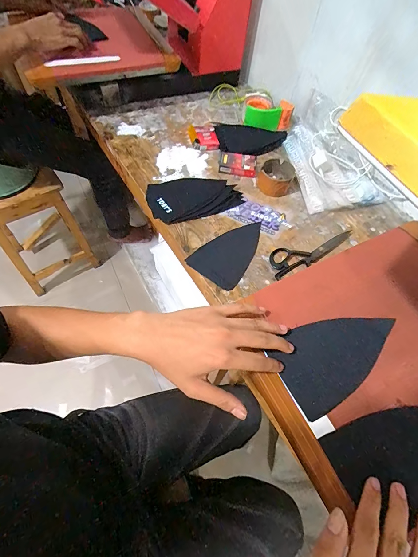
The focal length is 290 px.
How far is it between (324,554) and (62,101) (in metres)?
1.05

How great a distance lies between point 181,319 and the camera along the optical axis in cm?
32.3

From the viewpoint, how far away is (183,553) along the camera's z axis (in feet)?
1.49

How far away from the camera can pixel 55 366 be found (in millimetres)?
1145

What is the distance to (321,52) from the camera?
705 millimetres

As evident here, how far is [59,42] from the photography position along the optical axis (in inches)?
28.31

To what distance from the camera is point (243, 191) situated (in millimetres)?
698

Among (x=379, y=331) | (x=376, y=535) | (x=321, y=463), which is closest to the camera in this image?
(x=376, y=535)

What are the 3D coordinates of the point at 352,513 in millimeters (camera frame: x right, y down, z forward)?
(135, 220, 269)

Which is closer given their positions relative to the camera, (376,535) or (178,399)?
(376,535)

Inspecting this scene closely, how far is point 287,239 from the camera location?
636 millimetres

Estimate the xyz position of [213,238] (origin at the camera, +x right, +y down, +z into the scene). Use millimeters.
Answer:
(9, -88, 627)

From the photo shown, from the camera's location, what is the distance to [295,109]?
80.7cm

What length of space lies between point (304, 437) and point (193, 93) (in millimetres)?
942

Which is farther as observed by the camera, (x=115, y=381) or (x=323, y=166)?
(x=115, y=381)

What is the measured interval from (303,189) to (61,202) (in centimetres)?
82.2

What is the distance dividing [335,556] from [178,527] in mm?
328

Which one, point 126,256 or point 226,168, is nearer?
point 226,168

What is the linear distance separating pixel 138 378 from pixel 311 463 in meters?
0.96

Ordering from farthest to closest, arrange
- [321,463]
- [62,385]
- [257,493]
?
[62,385] → [257,493] → [321,463]

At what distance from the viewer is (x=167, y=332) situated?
31.0 centimetres

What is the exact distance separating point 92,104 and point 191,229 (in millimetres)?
514

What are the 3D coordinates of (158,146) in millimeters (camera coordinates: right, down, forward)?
(-136, -355, 769)
